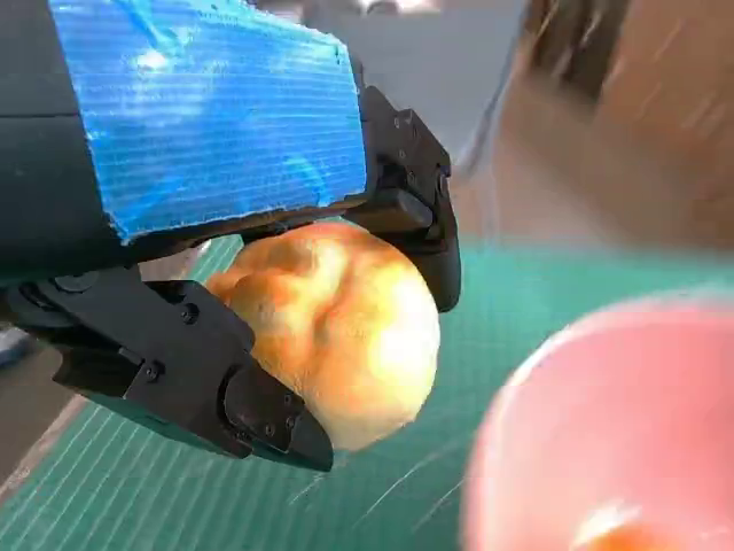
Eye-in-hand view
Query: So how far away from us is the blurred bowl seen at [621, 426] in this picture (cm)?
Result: Roughly 18.1 centimetres.
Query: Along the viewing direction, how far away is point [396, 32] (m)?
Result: Roughly 0.749 metres.
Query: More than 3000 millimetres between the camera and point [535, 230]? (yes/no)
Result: No.
